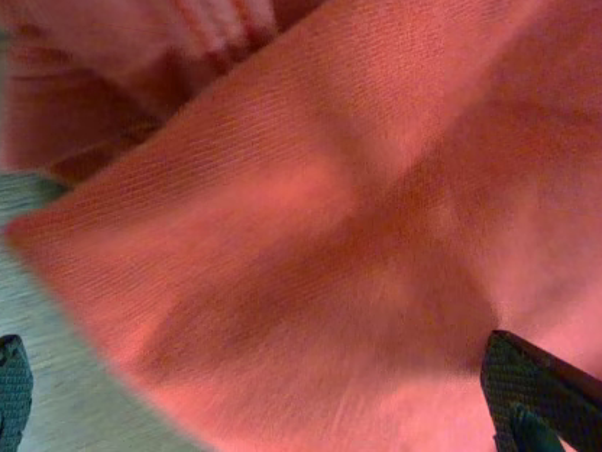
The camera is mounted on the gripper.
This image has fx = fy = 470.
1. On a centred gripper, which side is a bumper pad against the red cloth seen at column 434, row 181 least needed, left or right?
Left
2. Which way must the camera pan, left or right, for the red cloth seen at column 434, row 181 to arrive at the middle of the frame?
Right
